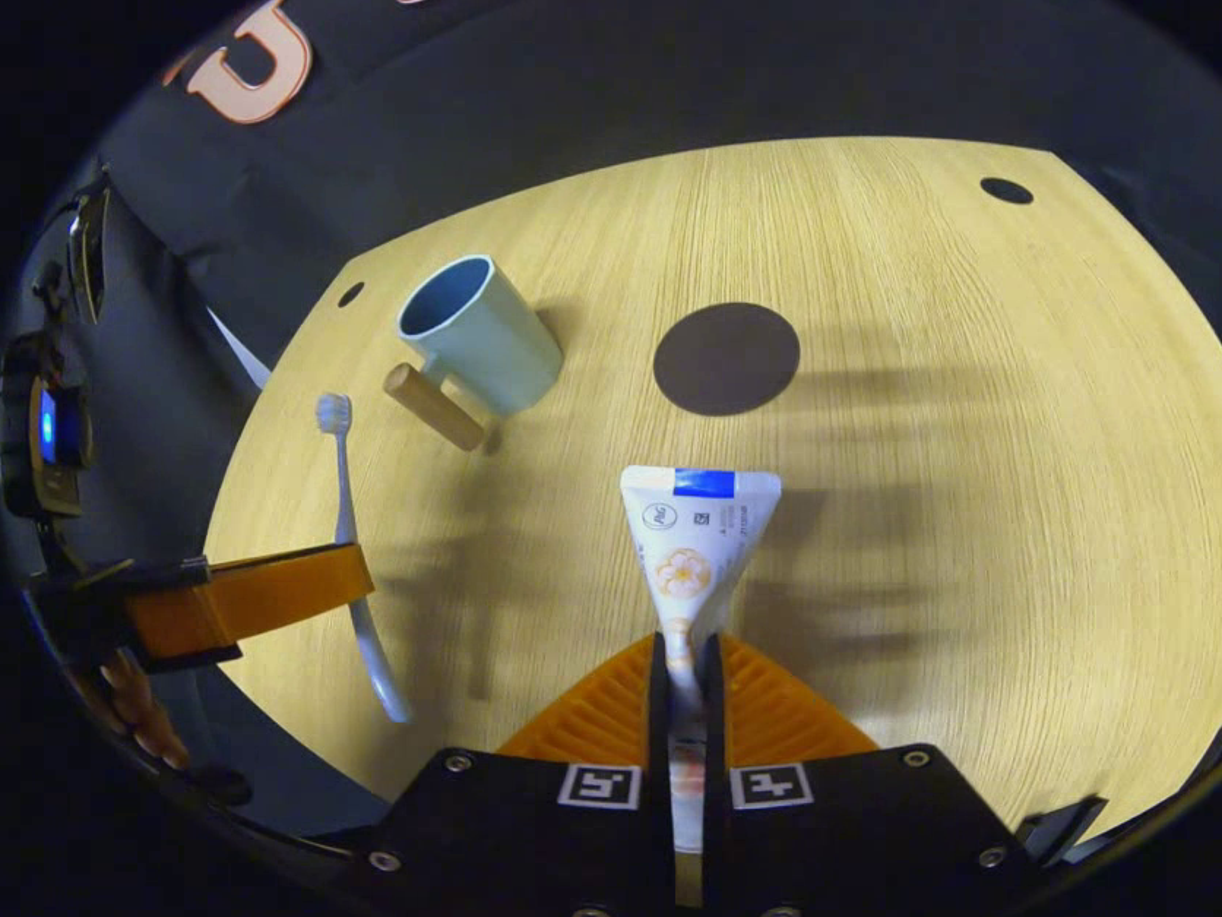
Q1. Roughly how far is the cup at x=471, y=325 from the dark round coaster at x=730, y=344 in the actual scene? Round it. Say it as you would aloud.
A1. fifteen centimetres

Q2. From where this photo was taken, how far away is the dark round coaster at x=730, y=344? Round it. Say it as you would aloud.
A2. twenty-seven centimetres

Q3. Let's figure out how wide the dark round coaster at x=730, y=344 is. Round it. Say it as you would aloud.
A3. nine centimetres

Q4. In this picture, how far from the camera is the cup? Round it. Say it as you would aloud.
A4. twenty-two centimetres

